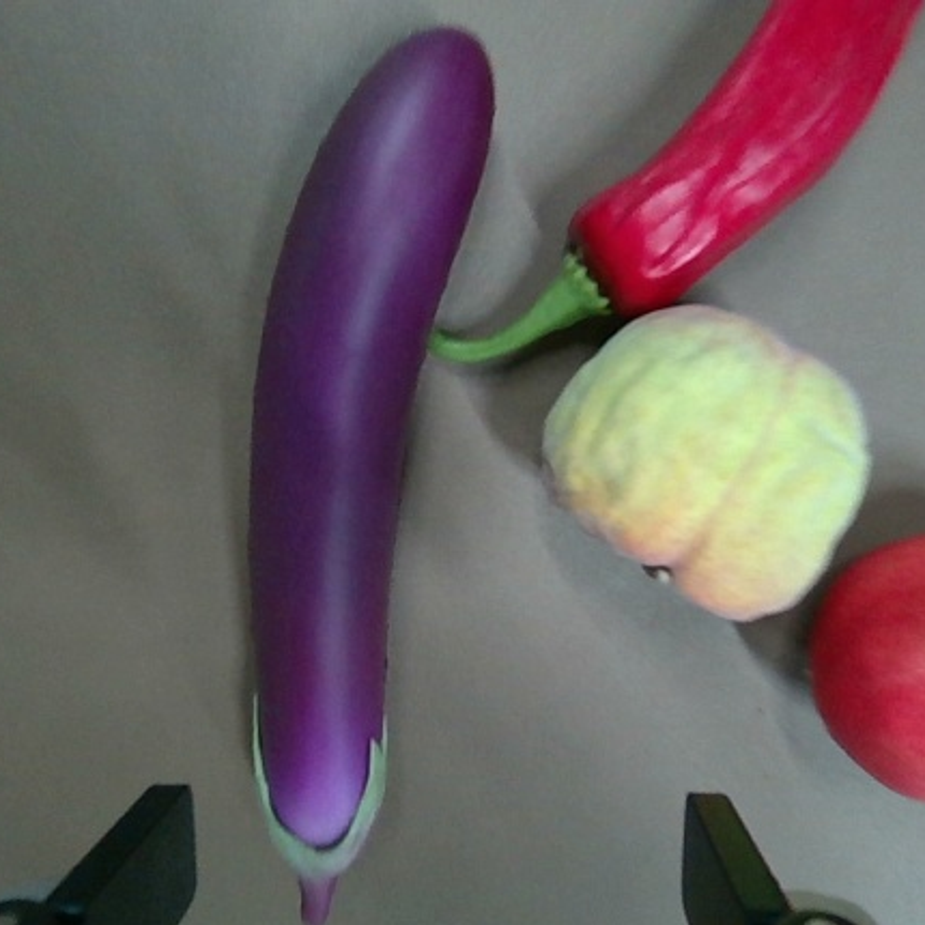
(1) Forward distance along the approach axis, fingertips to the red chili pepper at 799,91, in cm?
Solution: 3.8 centimetres
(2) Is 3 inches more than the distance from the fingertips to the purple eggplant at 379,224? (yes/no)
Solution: no
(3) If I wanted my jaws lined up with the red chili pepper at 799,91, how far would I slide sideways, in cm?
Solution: 8.0 centimetres right
